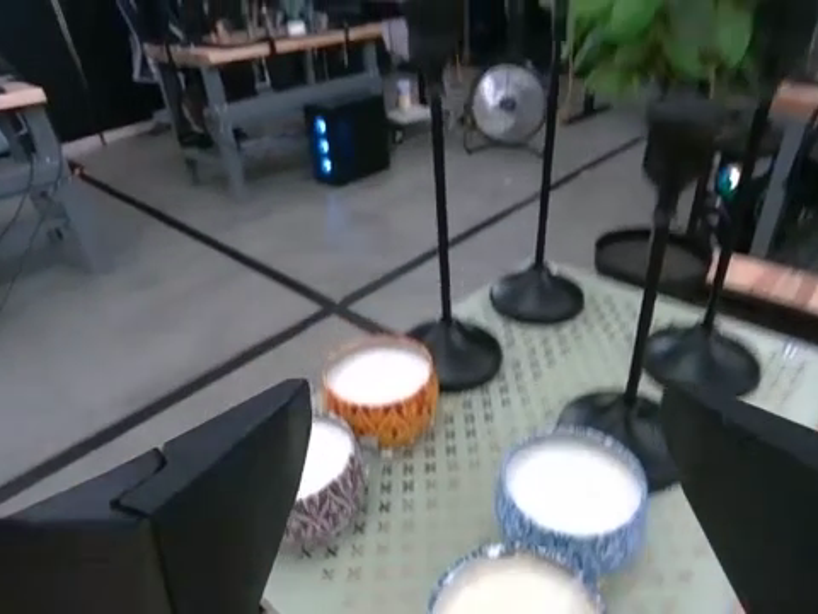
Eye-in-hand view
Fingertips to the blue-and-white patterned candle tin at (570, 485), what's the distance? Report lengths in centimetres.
15.3 cm
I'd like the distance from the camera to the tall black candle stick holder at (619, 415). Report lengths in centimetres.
29.0 cm
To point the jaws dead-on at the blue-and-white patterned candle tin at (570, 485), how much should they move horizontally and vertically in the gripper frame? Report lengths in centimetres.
right by 4.7 cm, down by 9.9 cm
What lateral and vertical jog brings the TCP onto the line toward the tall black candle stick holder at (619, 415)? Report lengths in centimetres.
right by 8.4 cm, down by 9.5 cm
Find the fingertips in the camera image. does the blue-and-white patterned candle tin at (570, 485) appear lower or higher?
lower
